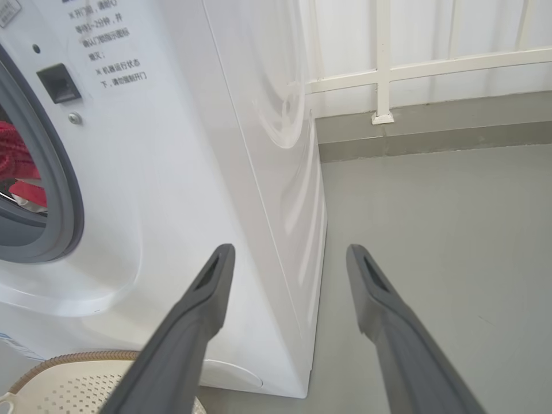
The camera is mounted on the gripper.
Question: what is distance between the white railing at <383, 64> and the point at <39, 144>
Answer: roughly 888 mm

Question: Report the depth value at the white railing at <383, 64>.
Answer: roughly 833 mm

Question: What is the distance between the camera and the grey floor at <488, 258>?
Answer: roughly 519 mm

Question: In the actual world, the grey floor at <488, 258> is how far from the point at <400, 176>?
Answer: roughly 336 mm

Question: At what distance from the camera does the point at <400, 176> appear?
Answer: roughly 795 mm

